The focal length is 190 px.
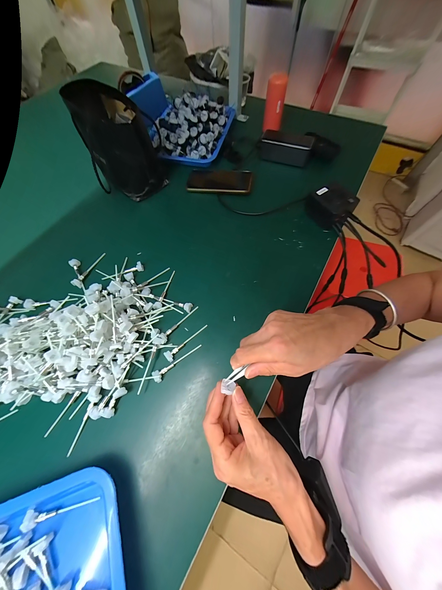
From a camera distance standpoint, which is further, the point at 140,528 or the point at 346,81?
the point at 346,81

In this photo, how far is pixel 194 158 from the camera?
521 mm

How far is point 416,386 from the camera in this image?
20.2cm

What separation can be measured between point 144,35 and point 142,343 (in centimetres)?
91.9

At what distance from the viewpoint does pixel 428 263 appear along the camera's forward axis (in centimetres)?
136.7

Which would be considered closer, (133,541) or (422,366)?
(422,366)

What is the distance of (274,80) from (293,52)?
5.015 feet

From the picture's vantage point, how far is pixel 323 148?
558 millimetres

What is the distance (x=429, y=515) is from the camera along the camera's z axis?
14.7 centimetres

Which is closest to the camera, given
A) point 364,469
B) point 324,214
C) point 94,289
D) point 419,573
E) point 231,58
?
point 419,573

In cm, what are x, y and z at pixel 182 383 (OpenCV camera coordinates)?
(-6.2, 14.3, 31.5)

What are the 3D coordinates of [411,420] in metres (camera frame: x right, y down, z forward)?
(0.188, 0.123, 0.192)

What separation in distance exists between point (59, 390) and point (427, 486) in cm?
43.5

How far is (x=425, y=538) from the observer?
14.6 cm

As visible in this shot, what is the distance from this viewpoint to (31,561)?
0.756 feet

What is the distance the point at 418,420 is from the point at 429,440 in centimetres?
1.7

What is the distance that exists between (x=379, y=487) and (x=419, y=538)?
0.035m

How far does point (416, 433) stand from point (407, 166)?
262.5 centimetres

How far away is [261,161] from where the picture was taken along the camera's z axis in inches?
21.87

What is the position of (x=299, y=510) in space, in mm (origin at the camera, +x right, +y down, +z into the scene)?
(75, 206, 186)

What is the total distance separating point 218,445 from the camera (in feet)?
0.656

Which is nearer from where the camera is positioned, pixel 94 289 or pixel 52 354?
pixel 52 354

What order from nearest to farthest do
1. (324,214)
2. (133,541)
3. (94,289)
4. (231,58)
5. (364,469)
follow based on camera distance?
(364,469) < (133,541) < (94,289) < (324,214) < (231,58)
